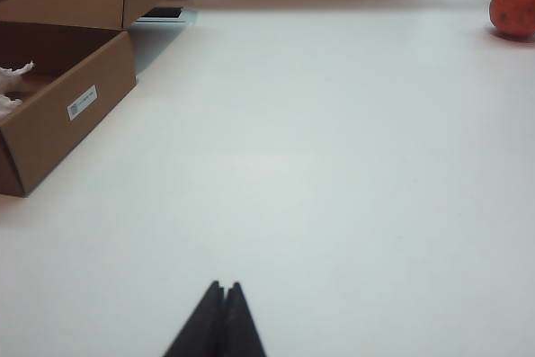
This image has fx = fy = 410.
Quick check: fingertips to the box at <53, 119>, along the approach axis, how far (inches)? 8.5 inches.
Does the box at <53, 119> lie left or right of the jaws? Left.
